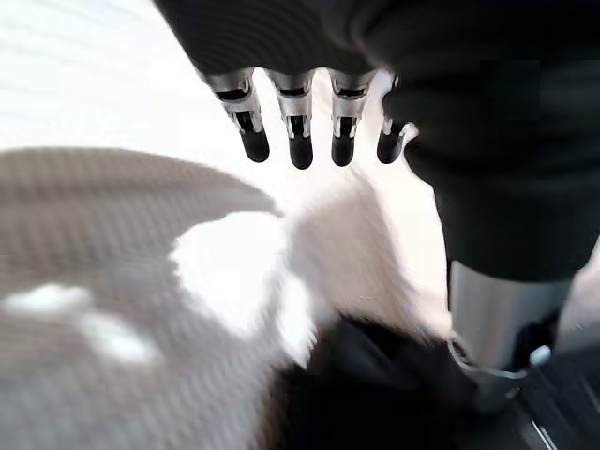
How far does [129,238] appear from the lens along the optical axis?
12.8cm

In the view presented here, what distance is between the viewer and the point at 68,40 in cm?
12.3

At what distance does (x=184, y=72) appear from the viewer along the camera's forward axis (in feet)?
0.547

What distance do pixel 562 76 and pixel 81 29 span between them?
175 mm

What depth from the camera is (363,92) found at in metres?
0.113

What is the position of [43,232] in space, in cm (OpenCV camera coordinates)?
(-9.6, -0.3, 10.7)

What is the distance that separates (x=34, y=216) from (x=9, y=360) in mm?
49

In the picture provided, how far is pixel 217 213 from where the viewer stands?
16.3cm

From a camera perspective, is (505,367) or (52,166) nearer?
(505,367)

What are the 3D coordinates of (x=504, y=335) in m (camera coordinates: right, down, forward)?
(0.048, 0.023, 0.071)

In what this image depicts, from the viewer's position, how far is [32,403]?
94 mm

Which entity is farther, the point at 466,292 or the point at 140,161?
the point at 140,161

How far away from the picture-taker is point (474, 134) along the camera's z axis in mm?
50

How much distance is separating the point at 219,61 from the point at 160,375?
0.121m

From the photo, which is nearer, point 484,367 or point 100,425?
point 484,367

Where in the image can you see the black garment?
(376,394)

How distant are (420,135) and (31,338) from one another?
0.134 meters

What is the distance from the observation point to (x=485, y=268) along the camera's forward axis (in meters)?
0.065
